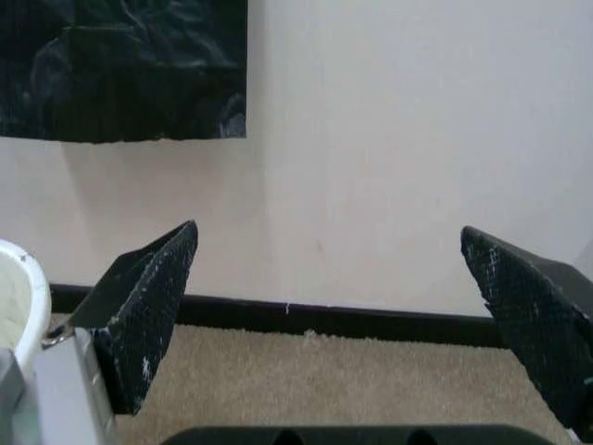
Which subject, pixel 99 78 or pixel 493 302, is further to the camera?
pixel 99 78

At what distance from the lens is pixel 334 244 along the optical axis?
491mm

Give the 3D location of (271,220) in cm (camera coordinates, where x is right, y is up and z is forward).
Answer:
(-3.6, 0.5, 48.2)

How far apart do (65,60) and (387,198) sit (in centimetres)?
42.3

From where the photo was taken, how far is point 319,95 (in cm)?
41.2

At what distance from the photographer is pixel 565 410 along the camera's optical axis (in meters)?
0.074

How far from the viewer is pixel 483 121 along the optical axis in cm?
41.6

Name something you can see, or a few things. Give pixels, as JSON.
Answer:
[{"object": "bag", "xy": [121, 69]}]

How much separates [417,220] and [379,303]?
130 millimetres

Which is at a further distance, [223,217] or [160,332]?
[223,217]

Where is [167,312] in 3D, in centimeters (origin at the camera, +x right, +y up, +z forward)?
(-4.1, -2.1, 9.8)

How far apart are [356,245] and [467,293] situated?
0.680 ft

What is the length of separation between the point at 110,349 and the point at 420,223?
1.535 feet

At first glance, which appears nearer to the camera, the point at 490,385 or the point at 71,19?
the point at 71,19

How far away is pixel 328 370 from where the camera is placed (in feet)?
1.672

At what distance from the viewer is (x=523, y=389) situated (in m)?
0.507

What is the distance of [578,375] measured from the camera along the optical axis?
2.79 inches

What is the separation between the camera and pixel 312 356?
0.526m
